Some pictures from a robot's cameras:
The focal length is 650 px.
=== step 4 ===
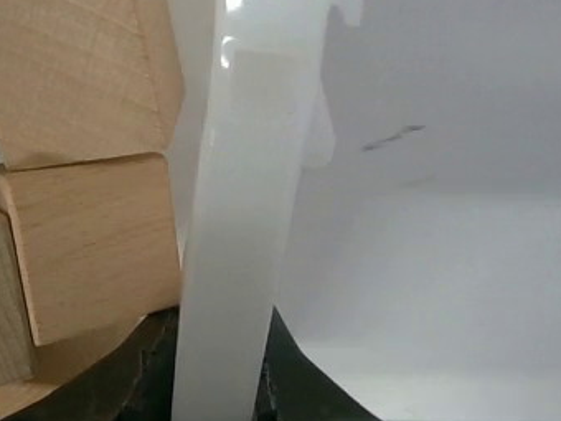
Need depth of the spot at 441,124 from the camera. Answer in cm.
20.6 cm.
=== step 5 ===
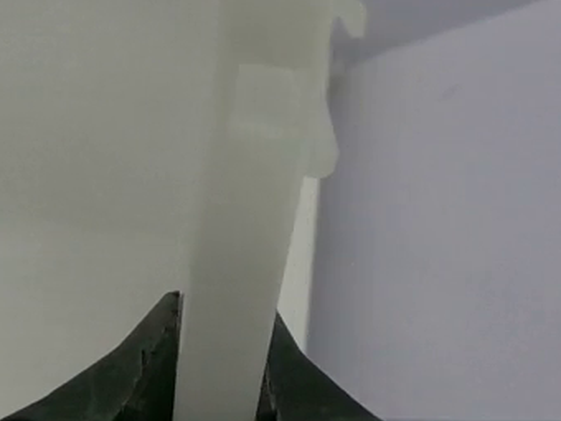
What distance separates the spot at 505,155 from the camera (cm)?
51.5 cm.
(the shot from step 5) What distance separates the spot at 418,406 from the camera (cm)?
50.2 cm.
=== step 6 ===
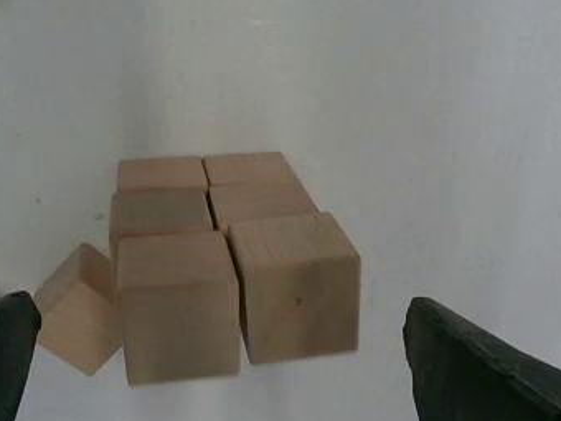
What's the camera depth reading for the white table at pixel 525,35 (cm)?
24.5 cm.
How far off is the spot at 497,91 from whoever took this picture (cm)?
25.2 cm.
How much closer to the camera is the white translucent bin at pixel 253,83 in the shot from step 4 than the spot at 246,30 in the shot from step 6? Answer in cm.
15.0 cm.
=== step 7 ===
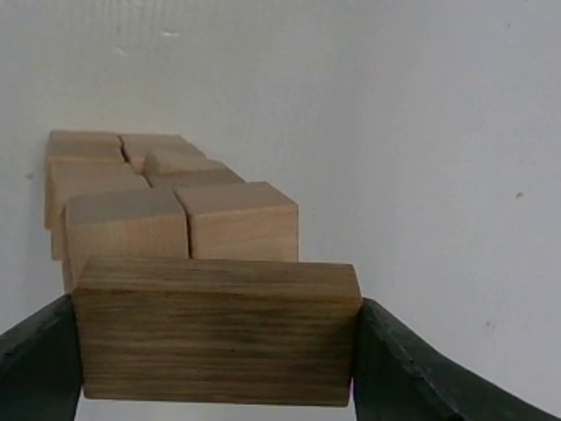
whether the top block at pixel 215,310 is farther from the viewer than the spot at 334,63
No.
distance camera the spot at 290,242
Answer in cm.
17.8 cm.
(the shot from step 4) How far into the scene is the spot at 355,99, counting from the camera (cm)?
20.0 cm.
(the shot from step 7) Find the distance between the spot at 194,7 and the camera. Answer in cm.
29.8 cm.
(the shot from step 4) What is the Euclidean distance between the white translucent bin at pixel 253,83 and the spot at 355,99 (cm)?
13.1 cm.
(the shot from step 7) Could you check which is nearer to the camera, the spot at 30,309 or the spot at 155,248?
The spot at 155,248.
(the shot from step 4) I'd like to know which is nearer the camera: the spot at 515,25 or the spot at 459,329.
The spot at 515,25.
